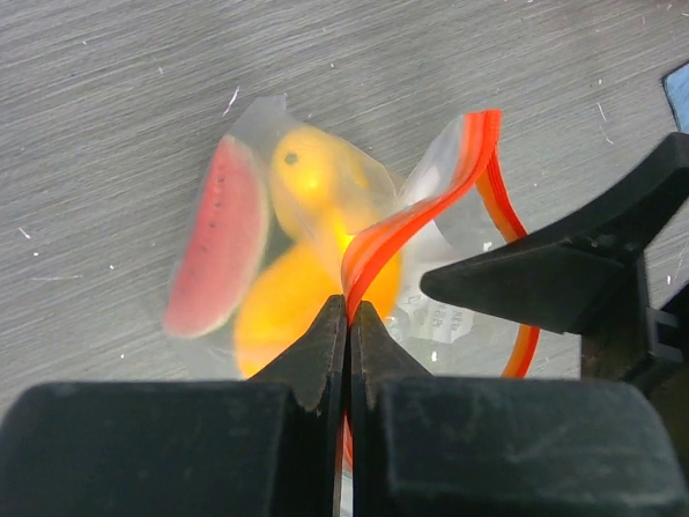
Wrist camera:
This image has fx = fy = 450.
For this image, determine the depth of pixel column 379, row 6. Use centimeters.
35.1 centimeters
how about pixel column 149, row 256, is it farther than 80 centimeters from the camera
no
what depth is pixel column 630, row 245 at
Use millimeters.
164 millimeters
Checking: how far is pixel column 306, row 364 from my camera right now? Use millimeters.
89 millimeters
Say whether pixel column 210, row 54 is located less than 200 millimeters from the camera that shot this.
no
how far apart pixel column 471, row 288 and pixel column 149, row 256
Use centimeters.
26.2 centimeters
